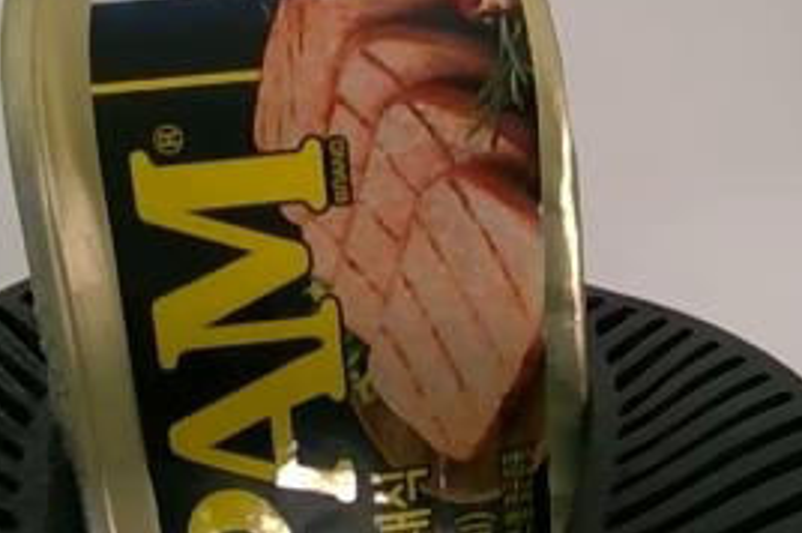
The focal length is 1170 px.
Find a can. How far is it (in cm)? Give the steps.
Location: (294, 178)
Opposite edges: (59, 412), (583, 332)
Apparent size = √((583 − 59)² + (412 − 332)²) = 530 px
True size ≈ 4.8 cm
Depth = focal length × true size ÷ apparent size = 1170 × 4.8 ÷ 530 = 10.6 cm
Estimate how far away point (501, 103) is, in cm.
10.5
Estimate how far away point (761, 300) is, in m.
0.322
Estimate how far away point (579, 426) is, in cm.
11.0
